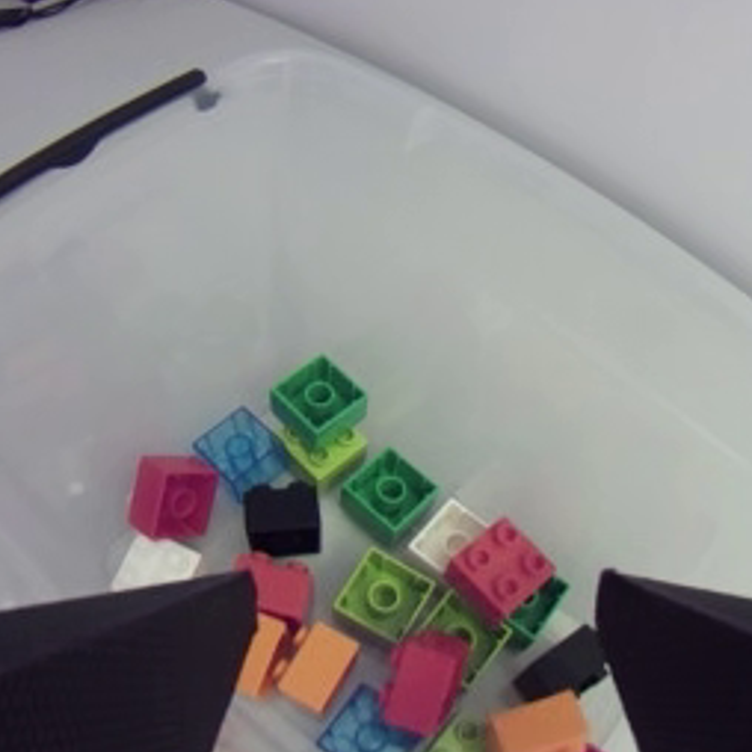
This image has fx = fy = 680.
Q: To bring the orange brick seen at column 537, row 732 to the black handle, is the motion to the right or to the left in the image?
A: left
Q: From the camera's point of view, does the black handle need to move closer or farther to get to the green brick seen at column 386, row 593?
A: farther
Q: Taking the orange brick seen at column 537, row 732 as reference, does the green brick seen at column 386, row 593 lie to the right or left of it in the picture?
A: left
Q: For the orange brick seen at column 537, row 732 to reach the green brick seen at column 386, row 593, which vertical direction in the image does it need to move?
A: up
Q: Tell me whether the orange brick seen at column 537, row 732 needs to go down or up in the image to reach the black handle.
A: up
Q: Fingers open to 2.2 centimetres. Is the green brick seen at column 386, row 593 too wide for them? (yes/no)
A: yes
